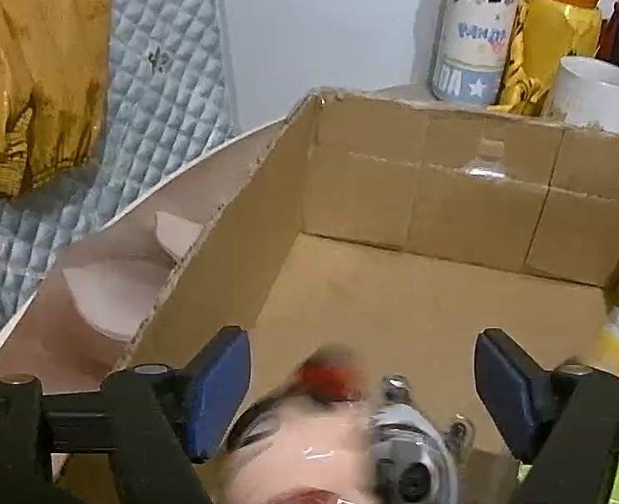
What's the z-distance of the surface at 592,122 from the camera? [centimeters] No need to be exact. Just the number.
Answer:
48
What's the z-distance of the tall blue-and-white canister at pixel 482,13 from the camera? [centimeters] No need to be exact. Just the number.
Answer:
54
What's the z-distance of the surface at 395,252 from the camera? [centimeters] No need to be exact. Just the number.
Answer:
38
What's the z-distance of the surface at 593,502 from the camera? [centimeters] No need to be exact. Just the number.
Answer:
6
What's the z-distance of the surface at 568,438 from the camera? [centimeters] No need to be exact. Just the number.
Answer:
8
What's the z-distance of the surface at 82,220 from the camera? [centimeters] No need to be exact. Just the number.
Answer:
56
